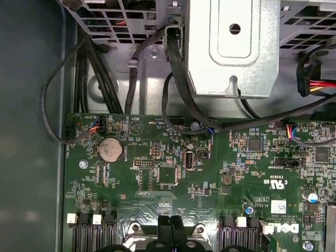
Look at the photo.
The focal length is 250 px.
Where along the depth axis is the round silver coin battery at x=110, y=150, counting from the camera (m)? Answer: 0.203
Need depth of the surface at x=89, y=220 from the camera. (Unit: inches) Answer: 7.7
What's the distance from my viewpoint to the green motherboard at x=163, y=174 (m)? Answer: 0.212
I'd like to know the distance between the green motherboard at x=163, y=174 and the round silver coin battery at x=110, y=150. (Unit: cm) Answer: 5.0
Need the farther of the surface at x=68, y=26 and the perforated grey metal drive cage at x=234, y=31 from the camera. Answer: surface at x=68, y=26
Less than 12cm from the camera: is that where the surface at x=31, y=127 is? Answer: Nope
